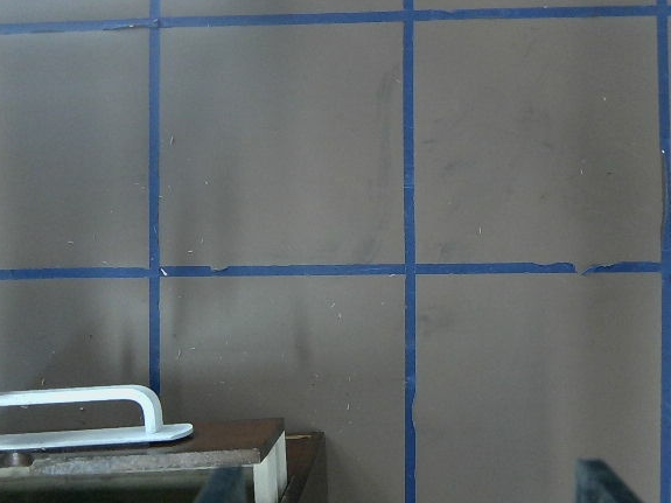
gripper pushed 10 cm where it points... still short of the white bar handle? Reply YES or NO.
YES
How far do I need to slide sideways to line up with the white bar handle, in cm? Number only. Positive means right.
-18.4
